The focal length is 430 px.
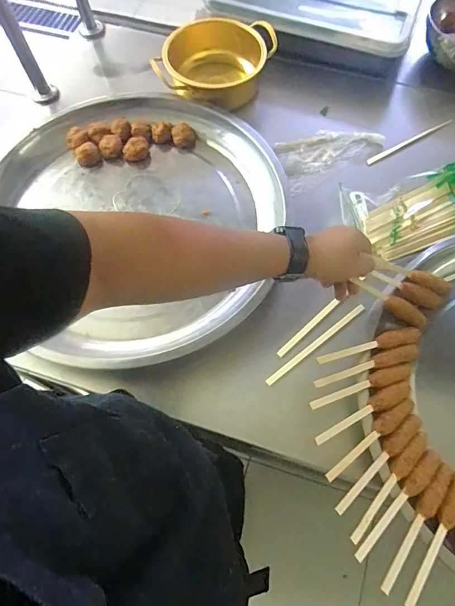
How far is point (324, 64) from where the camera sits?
80.2 cm

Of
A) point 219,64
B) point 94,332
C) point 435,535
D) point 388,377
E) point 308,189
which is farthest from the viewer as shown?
point 219,64

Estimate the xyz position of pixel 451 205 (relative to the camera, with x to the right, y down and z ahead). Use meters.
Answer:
(0.358, -0.156, 0.669)

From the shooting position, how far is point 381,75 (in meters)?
0.80

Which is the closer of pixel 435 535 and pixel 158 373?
pixel 435 535

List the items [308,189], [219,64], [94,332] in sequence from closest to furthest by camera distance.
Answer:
1. [94,332]
2. [308,189]
3. [219,64]

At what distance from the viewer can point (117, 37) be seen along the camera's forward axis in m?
0.89

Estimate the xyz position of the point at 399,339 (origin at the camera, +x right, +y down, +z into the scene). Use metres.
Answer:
(0.230, 0.049, 0.562)

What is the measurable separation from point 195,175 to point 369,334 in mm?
384

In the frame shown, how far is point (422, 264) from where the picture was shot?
60.1cm

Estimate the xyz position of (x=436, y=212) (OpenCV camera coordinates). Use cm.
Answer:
(33.2, -14.4, 66.5)

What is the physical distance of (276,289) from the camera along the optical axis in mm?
613

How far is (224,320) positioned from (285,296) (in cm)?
9.9

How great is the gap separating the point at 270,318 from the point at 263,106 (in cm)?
44.5

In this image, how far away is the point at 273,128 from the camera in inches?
31.25

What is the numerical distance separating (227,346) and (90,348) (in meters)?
0.18

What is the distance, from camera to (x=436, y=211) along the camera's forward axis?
66.5 centimetres

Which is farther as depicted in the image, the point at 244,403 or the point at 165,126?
the point at 165,126

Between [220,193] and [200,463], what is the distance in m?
0.46

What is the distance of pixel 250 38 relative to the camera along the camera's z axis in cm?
79.3

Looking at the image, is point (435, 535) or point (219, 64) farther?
point (219, 64)

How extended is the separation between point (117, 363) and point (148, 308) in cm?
9.8

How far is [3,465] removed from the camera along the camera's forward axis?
0.22m
